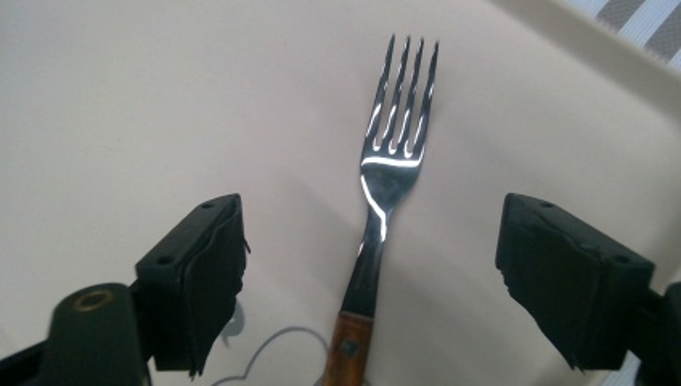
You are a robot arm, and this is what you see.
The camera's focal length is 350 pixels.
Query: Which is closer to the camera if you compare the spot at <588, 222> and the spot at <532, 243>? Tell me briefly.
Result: The spot at <532, 243>, I think.
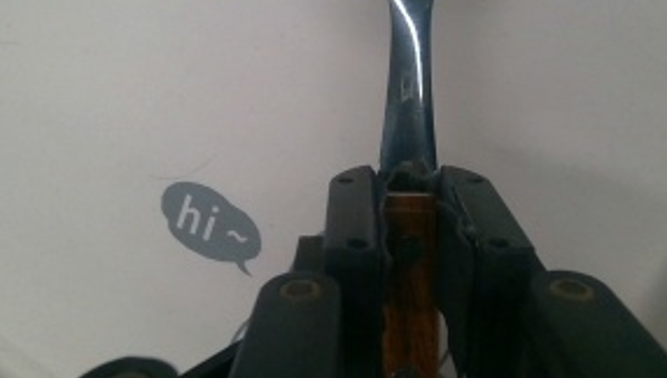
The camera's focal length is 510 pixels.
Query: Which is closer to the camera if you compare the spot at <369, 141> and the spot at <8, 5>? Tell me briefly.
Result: The spot at <369, 141>, I think.
